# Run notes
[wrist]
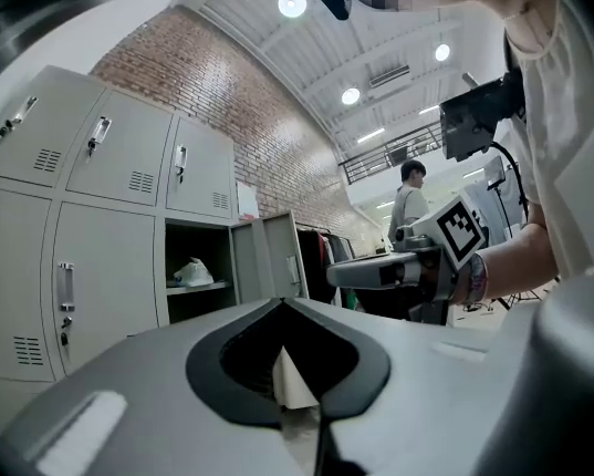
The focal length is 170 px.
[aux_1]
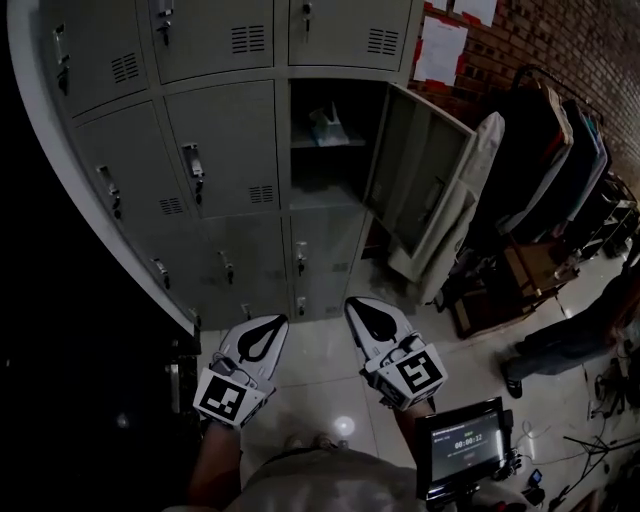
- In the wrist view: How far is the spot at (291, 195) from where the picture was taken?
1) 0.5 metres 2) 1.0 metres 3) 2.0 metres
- 3
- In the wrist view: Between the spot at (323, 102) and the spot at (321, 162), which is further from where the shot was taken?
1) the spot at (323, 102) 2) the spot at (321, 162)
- 1
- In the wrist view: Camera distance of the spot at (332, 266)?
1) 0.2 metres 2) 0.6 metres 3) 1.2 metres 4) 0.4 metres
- 1
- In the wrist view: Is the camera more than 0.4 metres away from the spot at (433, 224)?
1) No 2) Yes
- 1
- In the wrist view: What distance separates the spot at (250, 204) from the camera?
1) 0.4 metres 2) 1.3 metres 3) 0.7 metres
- 2
